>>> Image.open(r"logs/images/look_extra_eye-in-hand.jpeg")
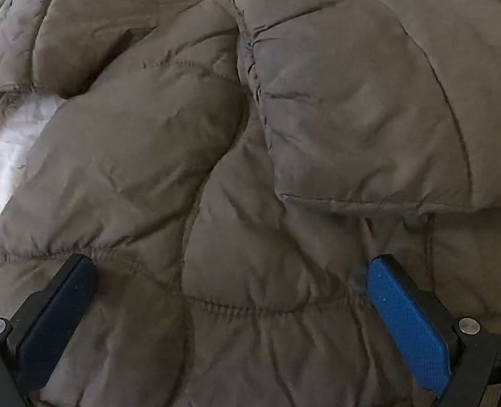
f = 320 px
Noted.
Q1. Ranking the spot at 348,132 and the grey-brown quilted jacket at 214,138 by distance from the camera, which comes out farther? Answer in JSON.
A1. {"estimate": "grey-brown quilted jacket at 214,138"}

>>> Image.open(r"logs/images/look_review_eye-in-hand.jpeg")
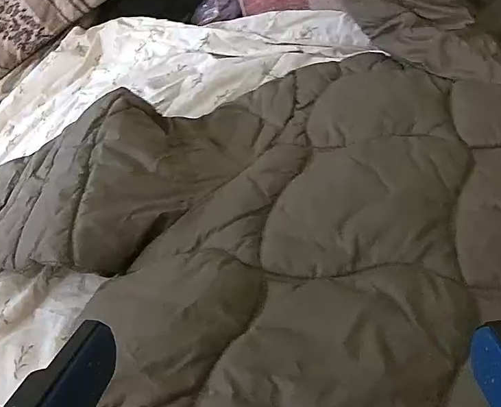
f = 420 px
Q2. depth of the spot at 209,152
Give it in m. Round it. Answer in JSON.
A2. {"estimate_m": 0.30}

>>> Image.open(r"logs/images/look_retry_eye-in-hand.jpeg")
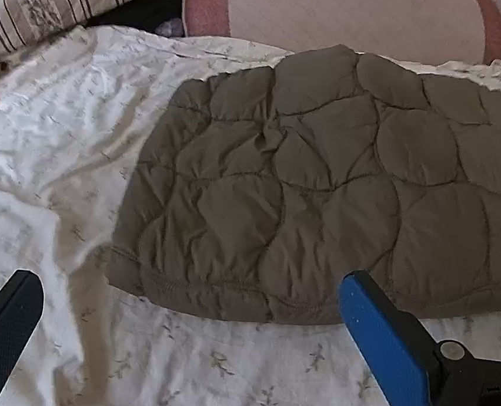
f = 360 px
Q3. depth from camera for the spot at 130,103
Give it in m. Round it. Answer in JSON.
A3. {"estimate_m": 0.56}

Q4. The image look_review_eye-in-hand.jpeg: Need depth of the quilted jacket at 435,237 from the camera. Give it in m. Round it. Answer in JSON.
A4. {"estimate_m": 0.19}

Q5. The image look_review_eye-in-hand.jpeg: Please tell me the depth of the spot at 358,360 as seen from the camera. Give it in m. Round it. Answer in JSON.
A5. {"estimate_m": 0.15}

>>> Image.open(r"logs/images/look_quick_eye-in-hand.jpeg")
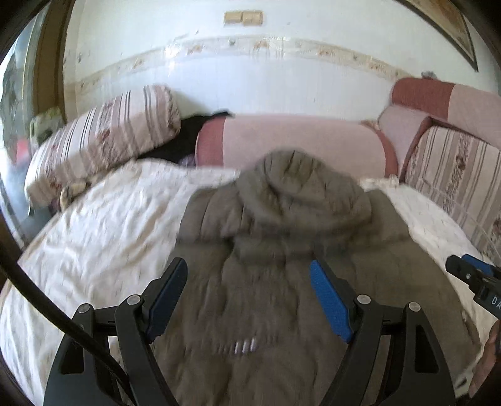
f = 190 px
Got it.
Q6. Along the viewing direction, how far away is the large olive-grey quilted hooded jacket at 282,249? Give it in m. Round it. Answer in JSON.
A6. {"estimate_m": 0.30}

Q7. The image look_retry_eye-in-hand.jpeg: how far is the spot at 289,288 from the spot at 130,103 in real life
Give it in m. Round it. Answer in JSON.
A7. {"estimate_m": 0.44}

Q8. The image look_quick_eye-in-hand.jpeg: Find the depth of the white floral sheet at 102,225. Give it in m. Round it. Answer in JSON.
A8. {"estimate_m": 0.40}

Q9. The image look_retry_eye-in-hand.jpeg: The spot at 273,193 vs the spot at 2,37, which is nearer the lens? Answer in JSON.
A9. {"estimate": "spot at 273,193"}

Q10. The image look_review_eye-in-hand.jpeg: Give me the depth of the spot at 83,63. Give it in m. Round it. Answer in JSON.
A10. {"estimate_m": 0.54}

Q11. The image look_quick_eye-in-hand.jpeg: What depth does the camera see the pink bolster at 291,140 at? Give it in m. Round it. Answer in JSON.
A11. {"estimate_m": 0.61}

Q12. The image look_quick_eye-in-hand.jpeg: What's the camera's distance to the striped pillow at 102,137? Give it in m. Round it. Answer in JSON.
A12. {"estimate_m": 0.48}

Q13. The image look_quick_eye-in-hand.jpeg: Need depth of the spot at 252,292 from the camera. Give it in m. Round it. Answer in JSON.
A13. {"estimate_m": 0.25}

